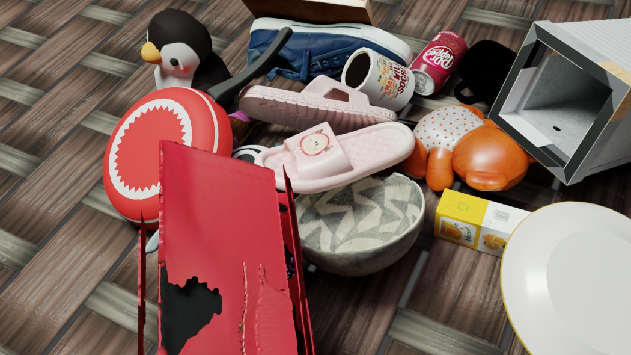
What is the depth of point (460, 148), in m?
0.729
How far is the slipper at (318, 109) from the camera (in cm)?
83.2
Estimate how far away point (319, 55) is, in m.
0.871
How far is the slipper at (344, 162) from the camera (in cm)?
74.5
